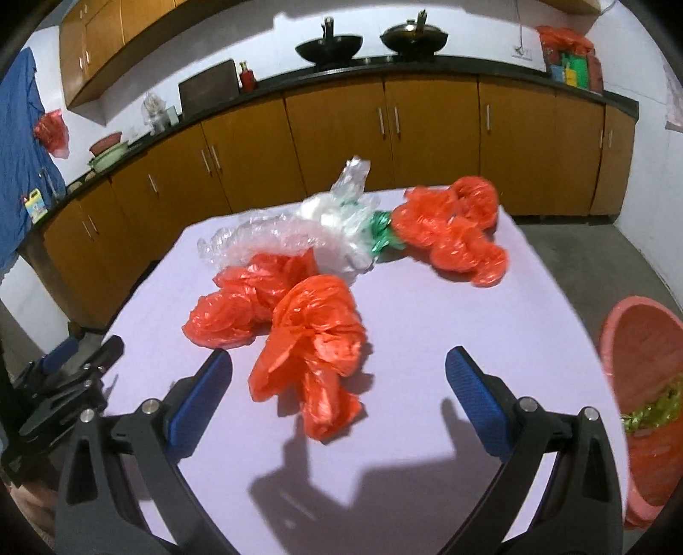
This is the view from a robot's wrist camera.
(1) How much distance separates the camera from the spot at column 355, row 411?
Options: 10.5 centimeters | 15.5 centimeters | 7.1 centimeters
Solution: 15.5 centimeters
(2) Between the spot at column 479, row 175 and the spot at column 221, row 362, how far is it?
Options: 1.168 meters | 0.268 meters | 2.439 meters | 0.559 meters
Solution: 1.168 meters
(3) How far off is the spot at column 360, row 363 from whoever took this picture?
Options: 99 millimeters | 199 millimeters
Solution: 199 millimeters
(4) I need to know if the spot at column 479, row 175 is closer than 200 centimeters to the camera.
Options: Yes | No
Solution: Yes
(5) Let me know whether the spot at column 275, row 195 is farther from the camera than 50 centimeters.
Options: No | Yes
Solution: Yes
